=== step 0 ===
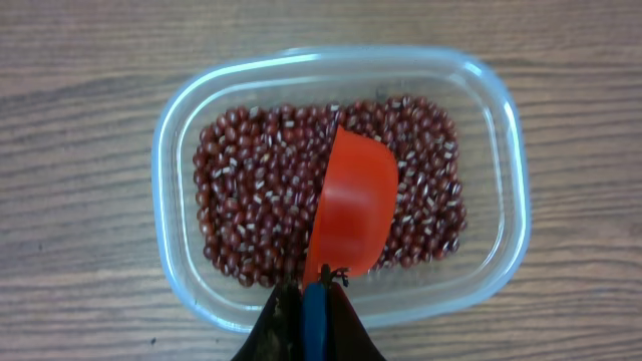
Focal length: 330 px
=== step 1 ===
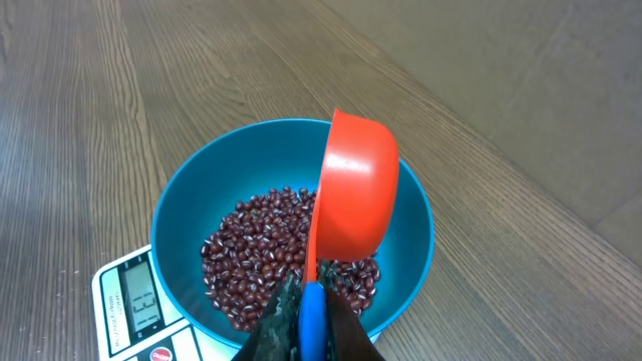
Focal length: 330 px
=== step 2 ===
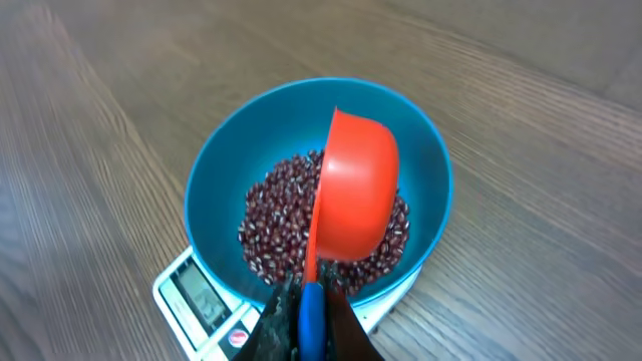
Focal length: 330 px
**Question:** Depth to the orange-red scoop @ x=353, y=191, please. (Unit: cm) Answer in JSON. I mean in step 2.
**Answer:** {"estimate_cm": 11.1}

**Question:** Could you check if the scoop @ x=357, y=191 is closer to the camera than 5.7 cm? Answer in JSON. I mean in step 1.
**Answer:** {"estimate": false}

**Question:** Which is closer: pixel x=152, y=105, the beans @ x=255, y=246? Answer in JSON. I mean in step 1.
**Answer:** {"estimate": "beans @ x=255, y=246"}

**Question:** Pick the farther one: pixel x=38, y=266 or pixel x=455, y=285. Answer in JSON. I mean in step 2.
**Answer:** {"estimate": "pixel x=38, y=266"}

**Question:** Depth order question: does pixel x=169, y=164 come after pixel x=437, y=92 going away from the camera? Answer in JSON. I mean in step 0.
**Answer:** {"estimate": false}

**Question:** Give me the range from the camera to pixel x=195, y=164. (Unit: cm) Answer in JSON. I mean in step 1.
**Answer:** {"estimate_cm": 22.7}

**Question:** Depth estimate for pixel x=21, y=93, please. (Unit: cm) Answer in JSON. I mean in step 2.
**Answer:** {"estimate_cm": 49.0}

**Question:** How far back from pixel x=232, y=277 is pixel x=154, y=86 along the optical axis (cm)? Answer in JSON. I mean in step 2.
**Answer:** {"estimate_cm": 25.1}

